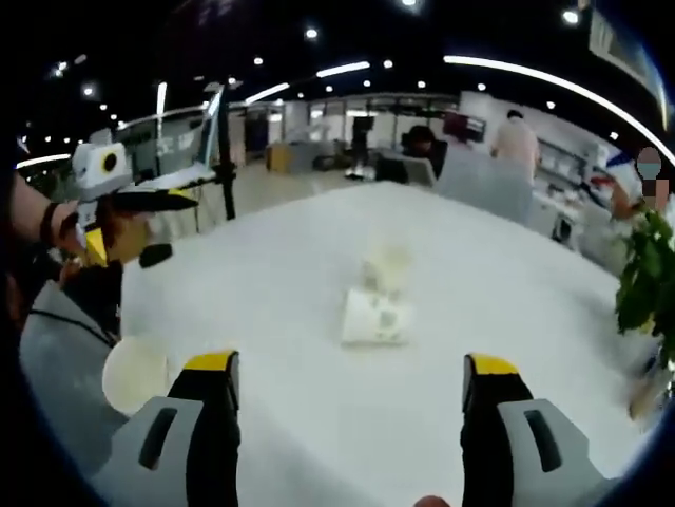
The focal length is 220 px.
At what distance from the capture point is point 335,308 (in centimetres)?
31.9

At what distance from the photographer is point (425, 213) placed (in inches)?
28.40

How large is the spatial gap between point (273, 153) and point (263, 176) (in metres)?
0.604

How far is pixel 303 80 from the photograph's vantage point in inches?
158.31

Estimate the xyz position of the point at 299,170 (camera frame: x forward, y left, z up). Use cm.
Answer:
(485.9, 115.2, 200.9)

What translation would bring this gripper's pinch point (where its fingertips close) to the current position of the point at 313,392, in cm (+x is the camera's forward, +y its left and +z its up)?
(7.6, 4.8, -8.8)

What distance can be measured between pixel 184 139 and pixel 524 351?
20.842 ft

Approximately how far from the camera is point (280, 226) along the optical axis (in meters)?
0.565

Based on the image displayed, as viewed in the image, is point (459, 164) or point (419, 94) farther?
point (419, 94)

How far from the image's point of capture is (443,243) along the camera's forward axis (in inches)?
20.99

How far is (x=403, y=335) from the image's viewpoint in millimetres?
252

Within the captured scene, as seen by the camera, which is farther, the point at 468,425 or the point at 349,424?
the point at 349,424

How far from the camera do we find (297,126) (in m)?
4.994

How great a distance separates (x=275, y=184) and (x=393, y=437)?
14.728 feet

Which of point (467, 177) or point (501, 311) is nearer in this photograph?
point (501, 311)

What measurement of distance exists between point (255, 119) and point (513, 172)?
19.420ft

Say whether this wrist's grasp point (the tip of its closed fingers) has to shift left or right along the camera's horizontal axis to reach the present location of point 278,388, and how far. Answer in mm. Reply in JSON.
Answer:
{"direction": "left", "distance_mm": 86}

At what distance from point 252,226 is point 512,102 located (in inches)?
209.37

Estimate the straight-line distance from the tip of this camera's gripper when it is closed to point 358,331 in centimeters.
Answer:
11.6

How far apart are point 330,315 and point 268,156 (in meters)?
5.380

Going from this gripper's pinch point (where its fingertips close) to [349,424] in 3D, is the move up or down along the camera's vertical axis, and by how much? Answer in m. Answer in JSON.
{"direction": "down", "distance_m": 0.107}

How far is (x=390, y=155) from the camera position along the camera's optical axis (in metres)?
4.267

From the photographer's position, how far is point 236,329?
26.6 centimetres

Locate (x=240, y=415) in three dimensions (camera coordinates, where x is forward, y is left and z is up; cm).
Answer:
(16.5, 10.9, -16.0)

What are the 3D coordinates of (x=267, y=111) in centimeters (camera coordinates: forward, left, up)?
(463.5, 210.2, 376.7)

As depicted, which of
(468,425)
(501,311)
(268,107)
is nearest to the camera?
(468,425)

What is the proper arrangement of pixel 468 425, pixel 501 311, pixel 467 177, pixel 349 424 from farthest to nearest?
1. pixel 467 177
2. pixel 501 311
3. pixel 349 424
4. pixel 468 425
